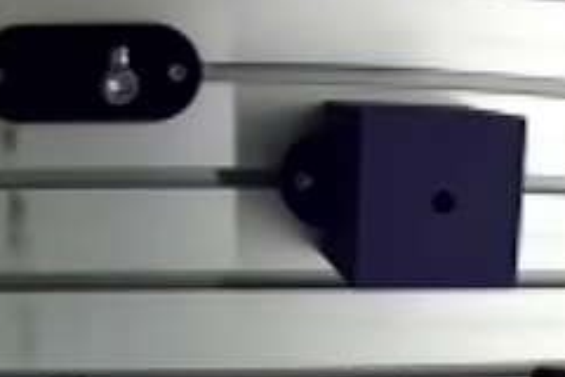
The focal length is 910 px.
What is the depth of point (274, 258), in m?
0.437
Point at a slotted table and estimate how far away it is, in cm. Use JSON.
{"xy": [102, 338], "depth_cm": 44.5}
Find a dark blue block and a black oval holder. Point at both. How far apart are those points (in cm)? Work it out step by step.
Dark blue block: pixel (415, 196), depth ≈ 35.9 cm
Black oval holder: pixel (88, 74), depth ≈ 40.1 cm
Offset across the image ≈ 14.9 cm
Depth offset = 40.1 − 35.9 = 4.2 cm
Distance = √(offset across the image² + depth offset²) = √(14.9² + 4.2²) = 15.5 cm
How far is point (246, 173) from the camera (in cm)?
43.1
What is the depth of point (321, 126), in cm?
41.6
